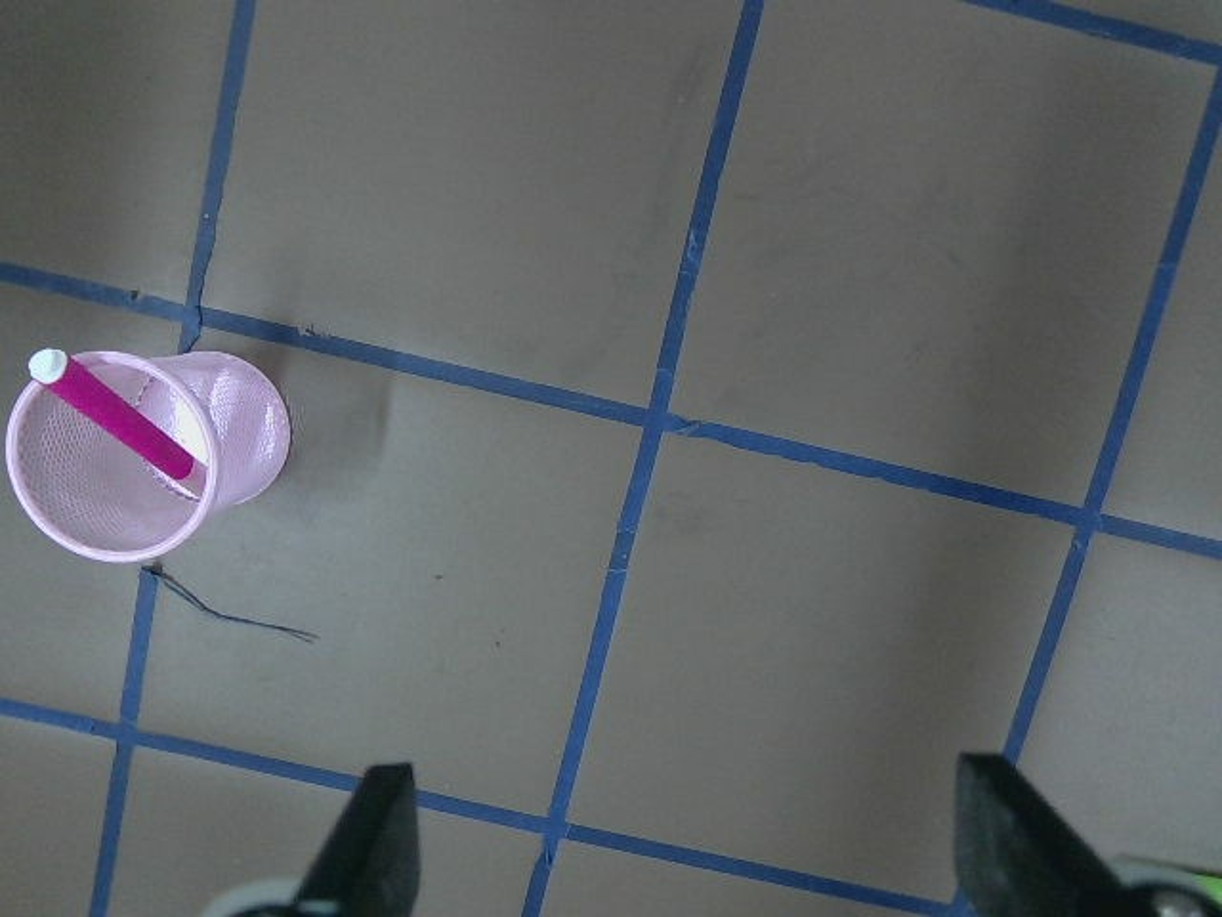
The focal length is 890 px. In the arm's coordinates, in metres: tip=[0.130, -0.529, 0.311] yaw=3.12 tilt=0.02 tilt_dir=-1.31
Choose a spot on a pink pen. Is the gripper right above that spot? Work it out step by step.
Pink pen: at (52, 367)
Going straight down, the gripper lands at: (642, 512)
Gap right in the image ≈ -0.232 m
Gap up in the image ≈ 0.081 m
Image right, in the arm's axes = (cos(yaw), sin(yaw)) = (cos(3.12), sin(3.12)) = (-1.000, 0.022)
Image up, in the arm's axes = (-sin(yaw), cos(yaw)) = (-0.022, -1.000)
Move = gap right * image right + gap up * image up = -0.232 * (-1.000, 0.022) + 0.081 * (-0.022, -1.000) = (0.230, -0.086) m
Goal = tip + move = (0.130, -0.529) + (0.230, -0.086) = (0.360, -0.615) m
Length of the move = sqrt(0.230^2 + (-0.086)^2) = 0.246 m
Lined up (within 0.02 m)? 0.246 >= 0.02, so no
